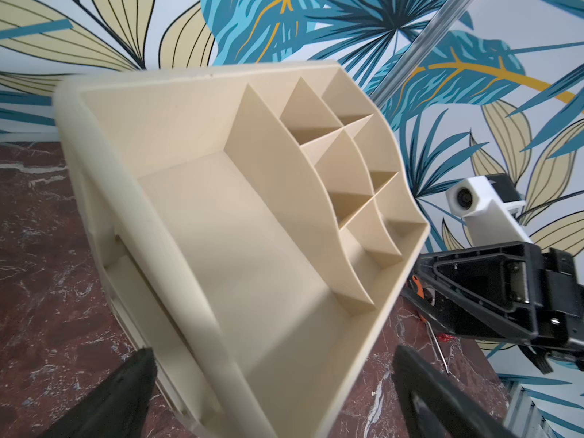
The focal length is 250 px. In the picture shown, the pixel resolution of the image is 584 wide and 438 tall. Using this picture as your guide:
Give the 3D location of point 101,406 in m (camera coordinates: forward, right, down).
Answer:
(0.062, -0.052, 0.047)

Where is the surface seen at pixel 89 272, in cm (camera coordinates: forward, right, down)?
(28.5, -25.2, 6.2)

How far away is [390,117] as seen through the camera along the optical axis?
0.721 m

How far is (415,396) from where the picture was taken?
0.279ft

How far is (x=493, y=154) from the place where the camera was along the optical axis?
1.866 feet

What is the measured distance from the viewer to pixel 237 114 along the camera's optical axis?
0.162m

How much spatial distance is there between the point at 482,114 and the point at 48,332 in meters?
0.820

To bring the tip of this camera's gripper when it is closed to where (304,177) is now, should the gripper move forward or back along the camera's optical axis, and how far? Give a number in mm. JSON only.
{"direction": "forward", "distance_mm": 56}

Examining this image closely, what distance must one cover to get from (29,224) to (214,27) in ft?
1.161

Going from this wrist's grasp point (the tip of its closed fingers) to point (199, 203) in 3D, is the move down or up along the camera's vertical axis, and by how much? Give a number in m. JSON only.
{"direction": "up", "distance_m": 0.059}

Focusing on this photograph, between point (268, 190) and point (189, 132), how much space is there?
0.202 feet

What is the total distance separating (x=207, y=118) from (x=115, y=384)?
0.428 ft

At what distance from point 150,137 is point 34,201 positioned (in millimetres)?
301

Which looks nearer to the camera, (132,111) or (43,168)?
(132,111)

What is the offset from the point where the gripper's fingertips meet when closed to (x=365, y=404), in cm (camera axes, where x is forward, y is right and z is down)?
(29.9, 12.0, 22.2)

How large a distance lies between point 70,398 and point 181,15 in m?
0.448

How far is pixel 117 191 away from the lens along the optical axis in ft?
0.258

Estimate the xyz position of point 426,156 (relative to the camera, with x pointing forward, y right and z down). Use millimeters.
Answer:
(670, 347, -153)

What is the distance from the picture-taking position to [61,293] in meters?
0.262

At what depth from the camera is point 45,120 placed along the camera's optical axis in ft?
1.096

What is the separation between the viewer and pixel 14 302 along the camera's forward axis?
0.239 metres

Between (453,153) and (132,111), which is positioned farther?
(453,153)

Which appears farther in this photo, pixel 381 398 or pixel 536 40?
pixel 536 40

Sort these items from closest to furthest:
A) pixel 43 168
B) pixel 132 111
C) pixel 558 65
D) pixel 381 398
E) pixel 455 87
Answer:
pixel 132 111 → pixel 43 168 → pixel 381 398 → pixel 558 65 → pixel 455 87

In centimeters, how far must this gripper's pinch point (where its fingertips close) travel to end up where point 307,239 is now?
8.5

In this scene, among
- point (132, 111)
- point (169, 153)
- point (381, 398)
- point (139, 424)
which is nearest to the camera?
point (139, 424)

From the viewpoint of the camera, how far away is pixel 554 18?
0.475 m
